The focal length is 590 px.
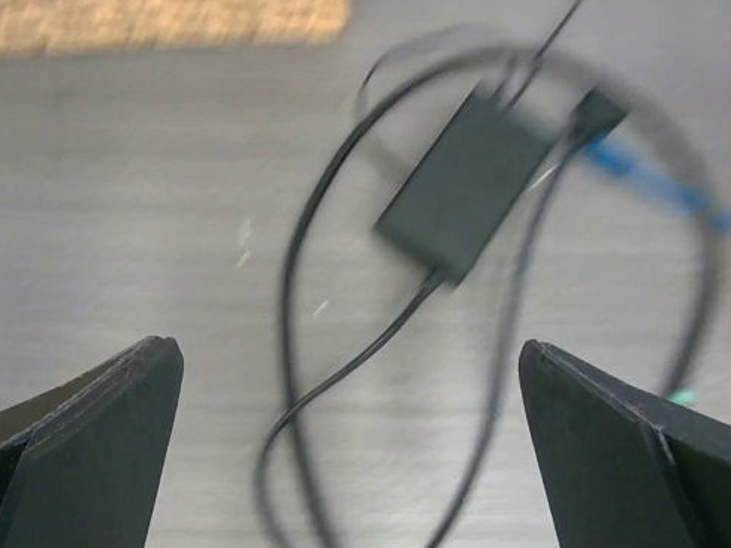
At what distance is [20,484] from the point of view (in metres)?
0.077

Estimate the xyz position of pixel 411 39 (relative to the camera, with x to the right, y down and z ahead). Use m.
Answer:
(0.031, -0.155, 0.390)

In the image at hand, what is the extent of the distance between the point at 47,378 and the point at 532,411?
0.294m

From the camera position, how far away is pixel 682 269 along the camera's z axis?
0.351 meters

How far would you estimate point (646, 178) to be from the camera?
366 millimetres

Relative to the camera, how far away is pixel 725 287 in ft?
1.144

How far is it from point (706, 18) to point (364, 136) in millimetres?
249

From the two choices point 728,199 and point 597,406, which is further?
point 728,199

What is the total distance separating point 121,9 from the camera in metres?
0.352

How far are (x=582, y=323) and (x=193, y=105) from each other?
0.904ft

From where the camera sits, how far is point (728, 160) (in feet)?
1.213

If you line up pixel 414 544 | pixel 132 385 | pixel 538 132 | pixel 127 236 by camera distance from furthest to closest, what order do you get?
pixel 127 236
pixel 538 132
pixel 414 544
pixel 132 385

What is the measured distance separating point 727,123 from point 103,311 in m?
0.406

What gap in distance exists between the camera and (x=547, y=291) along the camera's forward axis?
0.347 m

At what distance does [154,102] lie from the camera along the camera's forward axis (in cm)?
37.6

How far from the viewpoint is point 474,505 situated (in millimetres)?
316

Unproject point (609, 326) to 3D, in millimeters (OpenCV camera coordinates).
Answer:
(142, 31, 342)

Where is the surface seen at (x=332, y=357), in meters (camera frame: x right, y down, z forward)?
(-0.019, 0.048, 0.336)

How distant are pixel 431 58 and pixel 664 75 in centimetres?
15.4

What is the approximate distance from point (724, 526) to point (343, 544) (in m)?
0.274

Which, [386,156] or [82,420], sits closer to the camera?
[82,420]

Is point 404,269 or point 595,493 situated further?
point 404,269

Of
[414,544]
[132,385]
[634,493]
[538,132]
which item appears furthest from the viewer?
[538,132]
